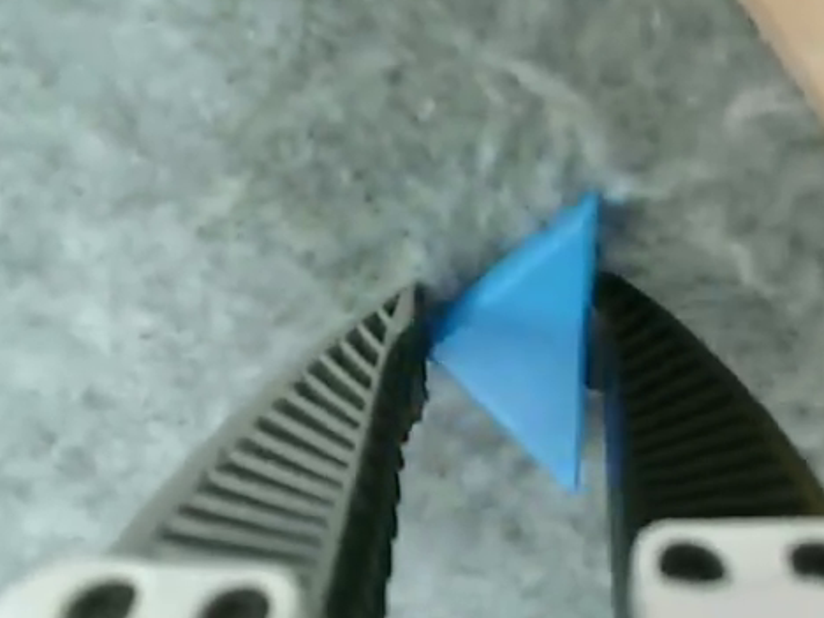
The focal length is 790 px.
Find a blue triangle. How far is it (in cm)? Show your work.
Pixel: (511, 338)
Edge pixels: (435, 331), (586, 342)
Apparent size = √((586 − 435)² + (342 − 331)²) = 151 px
Actual size ≈ 2.2 cm
Depth = focal length × actual size / apparent size = 790 × 2.2 / 151 = 11.5 cm
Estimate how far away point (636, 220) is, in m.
0.12
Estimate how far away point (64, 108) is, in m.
0.11
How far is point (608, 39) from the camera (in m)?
0.10
